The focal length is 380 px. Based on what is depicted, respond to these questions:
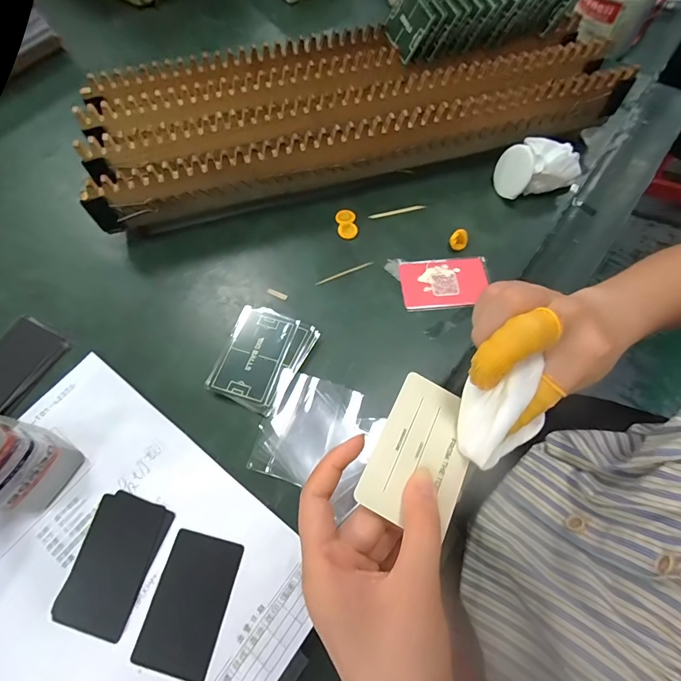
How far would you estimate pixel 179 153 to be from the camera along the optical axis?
0.40 m

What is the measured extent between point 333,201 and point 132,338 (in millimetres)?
253

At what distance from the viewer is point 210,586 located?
0.919 feet

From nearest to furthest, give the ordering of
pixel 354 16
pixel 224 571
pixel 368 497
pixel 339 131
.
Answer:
pixel 368 497
pixel 224 571
pixel 339 131
pixel 354 16

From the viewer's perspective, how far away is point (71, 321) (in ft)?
1.24

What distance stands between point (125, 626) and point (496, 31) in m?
0.67

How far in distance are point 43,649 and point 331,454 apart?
0.25 metres

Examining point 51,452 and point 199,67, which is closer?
point 51,452

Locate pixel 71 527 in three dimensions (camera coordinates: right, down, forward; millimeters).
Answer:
(-211, 147, 299)

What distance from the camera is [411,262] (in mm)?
400

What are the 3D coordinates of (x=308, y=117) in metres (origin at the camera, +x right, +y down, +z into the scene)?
(-0.035, -0.238, 0.408)

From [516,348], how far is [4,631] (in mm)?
389

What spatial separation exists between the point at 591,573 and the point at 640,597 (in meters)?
0.03

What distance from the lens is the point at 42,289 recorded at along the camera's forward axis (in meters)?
0.40

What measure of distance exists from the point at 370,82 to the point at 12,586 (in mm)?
580

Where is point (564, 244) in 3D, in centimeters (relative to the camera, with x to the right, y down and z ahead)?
(24.8, -10.6, 42.4)

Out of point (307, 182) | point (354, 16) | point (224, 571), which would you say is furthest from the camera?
point (354, 16)

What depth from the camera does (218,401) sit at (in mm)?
338

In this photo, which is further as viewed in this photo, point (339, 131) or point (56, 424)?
point (339, 131)

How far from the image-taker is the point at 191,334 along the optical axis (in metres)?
0.37

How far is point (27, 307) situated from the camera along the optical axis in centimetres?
38.7

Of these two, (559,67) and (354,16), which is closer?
(559,67)

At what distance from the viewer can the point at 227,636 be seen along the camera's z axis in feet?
0.87
